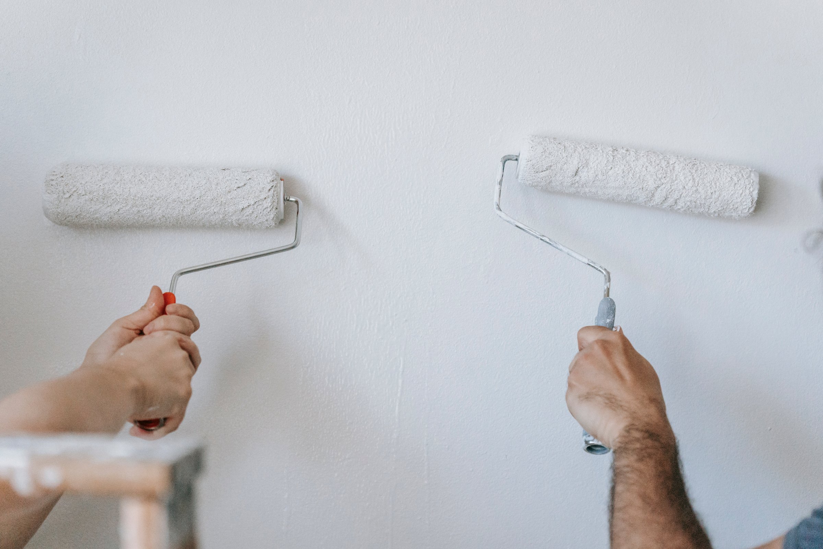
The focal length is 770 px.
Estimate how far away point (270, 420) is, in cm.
76.0
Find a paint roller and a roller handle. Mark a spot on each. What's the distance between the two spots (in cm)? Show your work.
Paint roller: at (628, 188), depth ≈ 73.0 cm
Roller handle: at (609, 323), depth ≈ 71.6 cm
Difference across the image ≈ 13.0 cm
Depth difference = 73.0 − 71.6 = 1.4 cm
Total distance = √(difference across the image² + depth difference²) = √(13.0² + 1.4²) = 13.1 cm
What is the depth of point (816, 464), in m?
0.81
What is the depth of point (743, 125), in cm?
77.6
